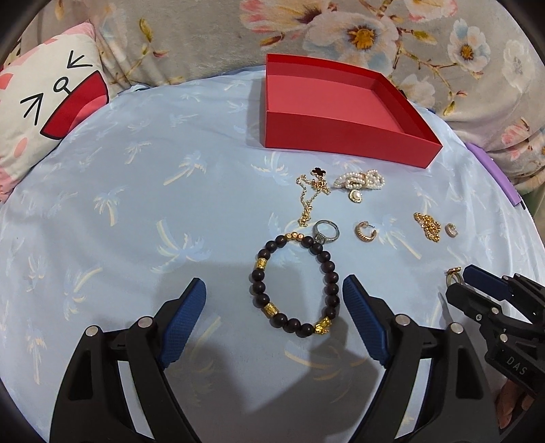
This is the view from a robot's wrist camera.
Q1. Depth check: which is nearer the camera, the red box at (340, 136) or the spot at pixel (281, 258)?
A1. The spot at pixel (281, 258) is closest.

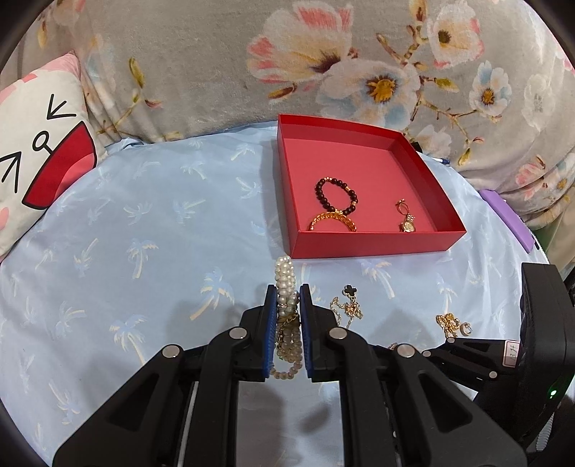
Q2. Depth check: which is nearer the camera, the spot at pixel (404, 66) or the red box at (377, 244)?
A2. The red box at (377, 244) is closest.

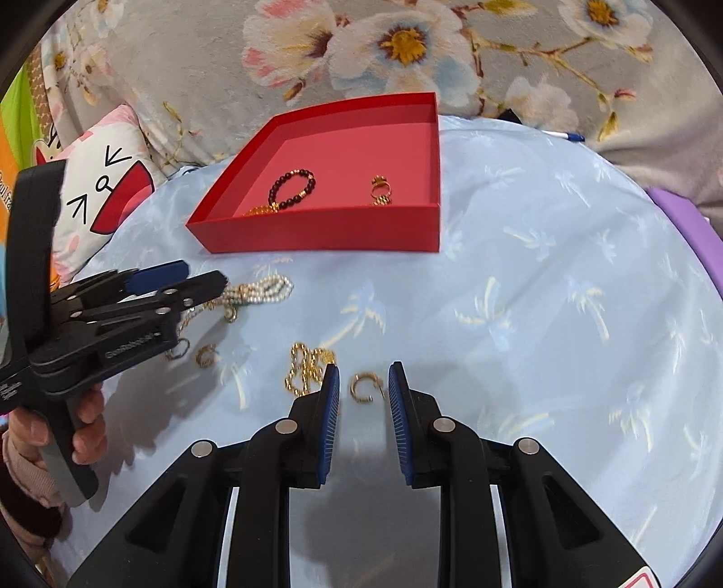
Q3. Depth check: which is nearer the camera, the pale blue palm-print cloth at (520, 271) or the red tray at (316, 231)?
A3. The pale blue palm-print cloth is closest.

